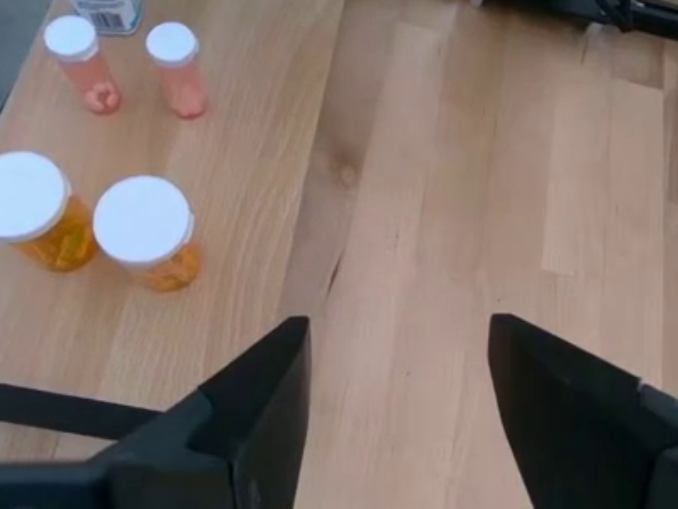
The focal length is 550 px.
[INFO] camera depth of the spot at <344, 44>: 44 centimetres
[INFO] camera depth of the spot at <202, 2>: 39 centimetres
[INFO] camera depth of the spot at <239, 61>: 38 centimetres
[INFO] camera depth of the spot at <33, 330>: 31 centimetres
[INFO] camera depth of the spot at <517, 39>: 46 centimetres
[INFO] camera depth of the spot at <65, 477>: 4 centimetres
